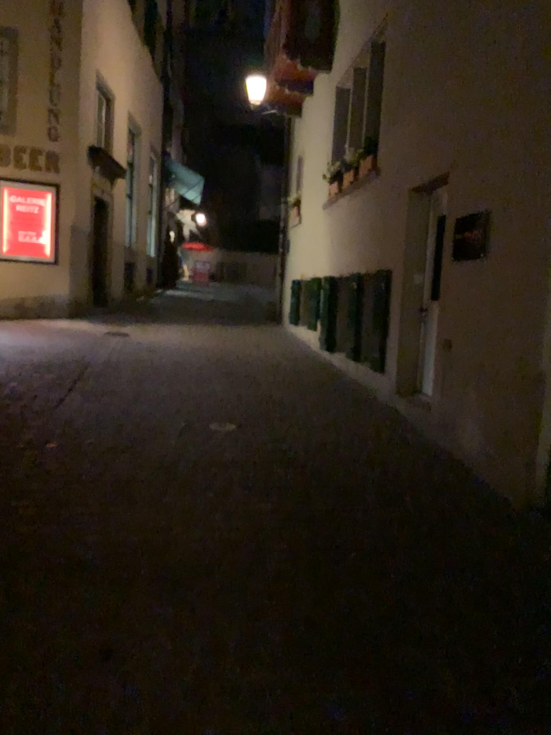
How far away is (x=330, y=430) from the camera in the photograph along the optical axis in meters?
4.61

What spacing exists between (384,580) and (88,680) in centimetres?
119

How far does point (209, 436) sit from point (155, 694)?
2524 mm

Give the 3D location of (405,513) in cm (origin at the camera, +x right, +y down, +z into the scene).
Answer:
(67, 79, 316)

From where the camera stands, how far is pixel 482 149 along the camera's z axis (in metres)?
3.98

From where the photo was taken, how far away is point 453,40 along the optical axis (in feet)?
14.6

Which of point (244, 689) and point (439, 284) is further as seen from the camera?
point (439, 284)

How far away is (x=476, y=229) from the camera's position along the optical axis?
4000mm

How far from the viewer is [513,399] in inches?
140

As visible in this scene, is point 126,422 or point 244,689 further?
point 126,422

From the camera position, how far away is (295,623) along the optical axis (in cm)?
217

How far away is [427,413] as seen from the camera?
4828 mm

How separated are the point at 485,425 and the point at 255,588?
81.8 inches

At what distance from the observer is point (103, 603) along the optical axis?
224 centimetres

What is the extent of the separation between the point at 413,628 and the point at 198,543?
101 centimetres

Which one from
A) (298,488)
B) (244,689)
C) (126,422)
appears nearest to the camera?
(244,689)

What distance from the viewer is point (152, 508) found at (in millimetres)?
3070

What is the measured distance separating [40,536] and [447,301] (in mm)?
3217

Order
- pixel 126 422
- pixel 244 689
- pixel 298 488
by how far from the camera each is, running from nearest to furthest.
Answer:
pixel 244 689, pixel 298 488, pixel 126 422

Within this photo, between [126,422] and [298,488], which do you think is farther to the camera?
[126,422]

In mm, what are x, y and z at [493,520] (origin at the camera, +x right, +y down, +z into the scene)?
(1102, 805, 3090)

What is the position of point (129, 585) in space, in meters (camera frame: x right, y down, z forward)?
(-0.56, 0.87, 2.36)

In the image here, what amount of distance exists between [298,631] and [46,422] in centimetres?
283
